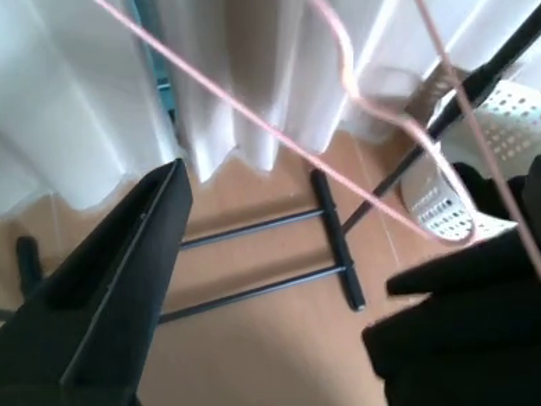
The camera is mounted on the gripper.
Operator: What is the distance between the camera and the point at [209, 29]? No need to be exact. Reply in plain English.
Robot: The distance between the lens and the point at [209, 29] is 713 mm.
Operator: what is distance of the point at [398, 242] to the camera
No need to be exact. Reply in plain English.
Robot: From the viewpoint of this photo, the point at [398, 242] is 1250 mm away.
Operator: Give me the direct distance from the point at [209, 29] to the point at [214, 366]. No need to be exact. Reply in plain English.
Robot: distance from the point at [209, 29] to the point at [214, 366] is roughly 783 mm
